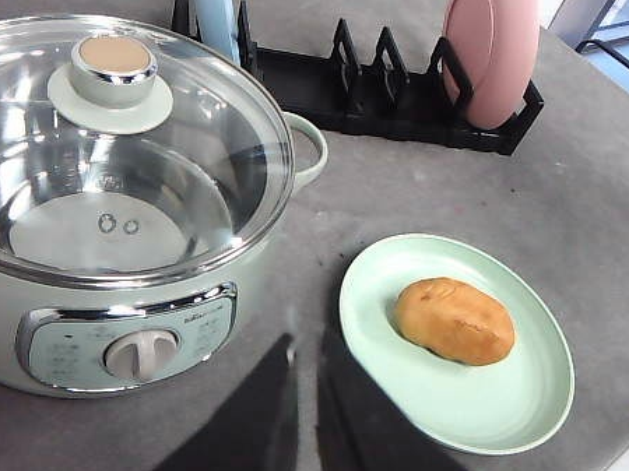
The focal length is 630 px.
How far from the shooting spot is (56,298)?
32.3 centimetres

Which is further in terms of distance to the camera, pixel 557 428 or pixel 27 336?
pixel 557 428

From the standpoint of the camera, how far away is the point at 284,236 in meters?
0.58

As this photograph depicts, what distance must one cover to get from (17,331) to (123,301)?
0.218ft

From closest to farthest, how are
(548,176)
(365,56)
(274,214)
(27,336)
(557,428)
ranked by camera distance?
(27,336) < (274,214) < (557,428) < (548,176) < (365,56)

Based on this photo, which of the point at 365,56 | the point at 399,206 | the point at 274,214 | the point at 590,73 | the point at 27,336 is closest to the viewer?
the point at 27,336

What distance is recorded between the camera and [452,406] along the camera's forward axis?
0.51 meters

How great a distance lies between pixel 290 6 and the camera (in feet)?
2.85

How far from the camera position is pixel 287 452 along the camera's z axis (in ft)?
0.33

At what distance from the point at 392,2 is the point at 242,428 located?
97.3cm

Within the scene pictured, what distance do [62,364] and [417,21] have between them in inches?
30.31

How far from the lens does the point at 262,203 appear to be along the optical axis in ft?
1.36

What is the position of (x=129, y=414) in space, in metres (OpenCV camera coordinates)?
(-0.122, 0.118, 0.430)

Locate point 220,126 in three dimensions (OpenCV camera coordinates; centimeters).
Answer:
(-7.3, -8.4, 48.6)

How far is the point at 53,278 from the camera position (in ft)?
1.05

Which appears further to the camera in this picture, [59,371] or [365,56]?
[365,56]

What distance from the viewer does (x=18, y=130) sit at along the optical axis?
45.6cm

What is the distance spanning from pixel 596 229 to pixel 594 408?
0.784ft

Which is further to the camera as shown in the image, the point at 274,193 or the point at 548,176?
the point at 548,176

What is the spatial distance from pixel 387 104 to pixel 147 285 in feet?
1.53

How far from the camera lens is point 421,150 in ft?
2.37

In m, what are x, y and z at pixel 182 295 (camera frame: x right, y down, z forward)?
(-0.071, 0.032, 0.344)

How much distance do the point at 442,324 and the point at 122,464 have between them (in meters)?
0.25
